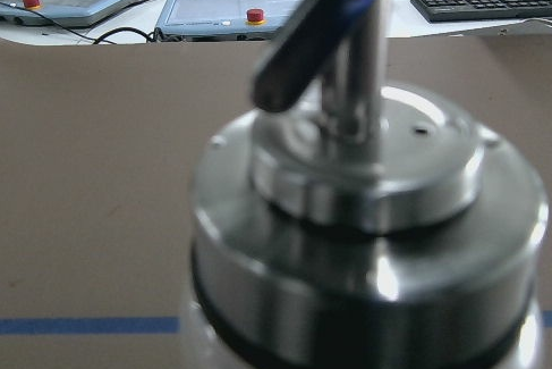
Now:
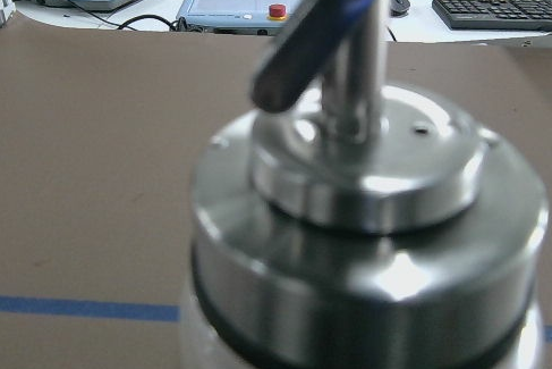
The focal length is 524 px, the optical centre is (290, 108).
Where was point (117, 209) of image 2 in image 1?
[92, 224]
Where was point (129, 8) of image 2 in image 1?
[108, 22]
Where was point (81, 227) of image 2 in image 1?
[56, 245]
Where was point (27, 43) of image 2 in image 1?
[1, 64]
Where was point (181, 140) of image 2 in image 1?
[157, 150]
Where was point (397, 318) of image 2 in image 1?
moved
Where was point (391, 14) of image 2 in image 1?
hidden
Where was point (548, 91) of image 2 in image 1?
[522, 77]
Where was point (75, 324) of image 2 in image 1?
[50, 342]
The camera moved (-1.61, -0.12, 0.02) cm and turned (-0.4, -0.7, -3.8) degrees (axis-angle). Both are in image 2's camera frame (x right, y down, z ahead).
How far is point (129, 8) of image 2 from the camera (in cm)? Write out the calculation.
In image 1: (108, 22)
Lens distortion: small
Without the rotation = (108, 22) rotated by (0.4, 0.7, 3.8) degrees = (121, 7)
Disparity in x = 121 - 129 = -8 px, too small to triangulate
Depth: about 99.8 cm
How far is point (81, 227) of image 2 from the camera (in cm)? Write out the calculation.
In image 1: (56, 245)
Lens distortion: small
Without the rotation = (56, 245) rotated by (0.4, 0.7, 3.8) degrees = (56, 225)
Disparity in x = 56 - 81 = -25 px
Pixels from centre = 56 - 290 = -234 px
Depth = (focal length * move right - pixels from centre * move ahead) / disparity = (524 * (-1.61) - (-234) * 0.02) / (-25) = (-843.64 - (-4.68)) / (-25) = -838.96 / (-25) = 33.6 cm
